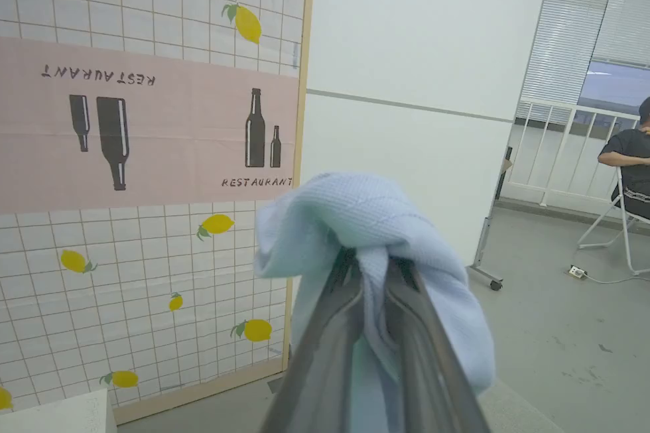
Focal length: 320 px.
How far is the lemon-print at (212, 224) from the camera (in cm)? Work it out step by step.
Actual size ≈ 8.2 cm
Opposite edges: (197, 231), (230, 218)
Size in the image = √((230 - 197)² + (231 - 218)²) = 35 px
Depth = focal length × actual size / size in the image = 320 × 8.2 / 35 = 75.0 cm
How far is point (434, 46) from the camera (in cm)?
118.6
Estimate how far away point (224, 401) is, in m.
0.959
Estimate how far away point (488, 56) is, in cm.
136.3
